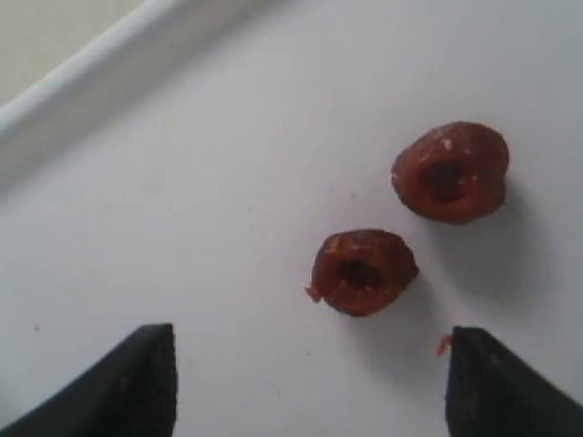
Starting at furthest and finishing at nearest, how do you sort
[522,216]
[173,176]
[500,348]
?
[173,176] → [522,216] → [500,348]

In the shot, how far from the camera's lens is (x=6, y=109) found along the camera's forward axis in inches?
7.16

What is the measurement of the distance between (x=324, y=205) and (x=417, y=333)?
0.046 metres

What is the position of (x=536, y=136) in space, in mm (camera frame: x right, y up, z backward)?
(64, 21, -150)

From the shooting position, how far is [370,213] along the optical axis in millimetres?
165

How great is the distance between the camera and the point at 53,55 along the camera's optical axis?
0.183m

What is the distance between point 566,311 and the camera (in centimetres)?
15.5

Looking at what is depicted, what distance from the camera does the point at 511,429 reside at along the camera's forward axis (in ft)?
0.288

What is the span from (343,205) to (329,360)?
48 mm

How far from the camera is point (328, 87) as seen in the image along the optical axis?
6.39 inches

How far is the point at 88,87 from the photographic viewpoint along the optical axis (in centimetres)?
18.0

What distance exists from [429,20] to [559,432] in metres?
0.111

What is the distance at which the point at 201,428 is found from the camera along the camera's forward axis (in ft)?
0.626

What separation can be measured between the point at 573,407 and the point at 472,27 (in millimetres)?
102

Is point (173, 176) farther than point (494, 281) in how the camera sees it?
Yes

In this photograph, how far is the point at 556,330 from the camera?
0.157 metres

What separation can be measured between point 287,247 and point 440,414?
6.6 centimetres

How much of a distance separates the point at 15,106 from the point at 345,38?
0.103 m

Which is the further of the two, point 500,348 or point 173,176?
point 173,176

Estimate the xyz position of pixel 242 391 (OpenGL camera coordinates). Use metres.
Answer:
(-0.015, -0.055, -0.185)

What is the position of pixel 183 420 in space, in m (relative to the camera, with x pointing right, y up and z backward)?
(-0.035, -0.066, -0.192)

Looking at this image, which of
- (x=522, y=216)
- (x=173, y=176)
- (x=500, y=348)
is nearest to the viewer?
(x=500, y=348)

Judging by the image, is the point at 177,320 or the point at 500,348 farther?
the point at 177,320
